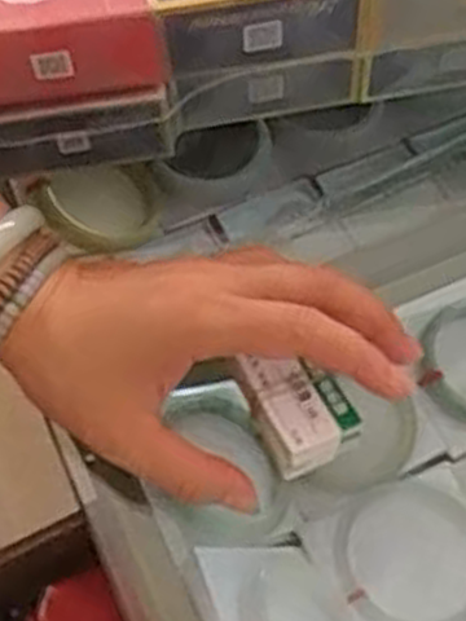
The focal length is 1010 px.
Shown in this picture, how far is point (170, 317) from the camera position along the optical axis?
1.234 feet

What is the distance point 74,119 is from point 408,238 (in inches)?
8.23

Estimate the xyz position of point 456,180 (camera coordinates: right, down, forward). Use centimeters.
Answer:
(12.5, -7.4, 58.0)

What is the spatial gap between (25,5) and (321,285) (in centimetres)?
16.6

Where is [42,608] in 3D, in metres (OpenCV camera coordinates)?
(-0.122, 0.187, 0.659)

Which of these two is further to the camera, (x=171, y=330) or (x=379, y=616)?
(x=379, y=616)

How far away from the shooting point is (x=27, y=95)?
1.401 ft

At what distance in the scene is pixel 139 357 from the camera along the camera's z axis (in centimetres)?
37.5

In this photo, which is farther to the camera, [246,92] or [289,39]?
[246,92]

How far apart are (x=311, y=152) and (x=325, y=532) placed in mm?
221

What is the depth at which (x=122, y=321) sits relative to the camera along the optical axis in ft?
1.24

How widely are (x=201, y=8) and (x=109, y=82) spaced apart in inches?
2.16

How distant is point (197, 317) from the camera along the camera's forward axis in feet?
1.23

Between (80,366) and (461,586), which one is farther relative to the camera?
(461,586)

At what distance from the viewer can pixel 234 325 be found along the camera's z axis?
14.68 inches

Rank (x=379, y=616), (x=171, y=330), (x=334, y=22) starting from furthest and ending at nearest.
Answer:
1. (x=379, y=616)
2. (x=334, y=22)
3. (x=171, y=330)

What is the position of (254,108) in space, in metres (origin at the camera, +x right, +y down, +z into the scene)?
(0.010, -0.096, 0.474)

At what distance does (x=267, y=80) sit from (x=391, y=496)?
198 millimetres

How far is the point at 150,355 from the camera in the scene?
375 mm

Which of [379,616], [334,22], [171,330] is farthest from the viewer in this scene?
[379,616]

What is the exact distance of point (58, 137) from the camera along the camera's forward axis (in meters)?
0.45

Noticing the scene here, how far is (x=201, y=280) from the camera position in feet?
1.26

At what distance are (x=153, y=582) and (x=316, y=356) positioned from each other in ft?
0.40
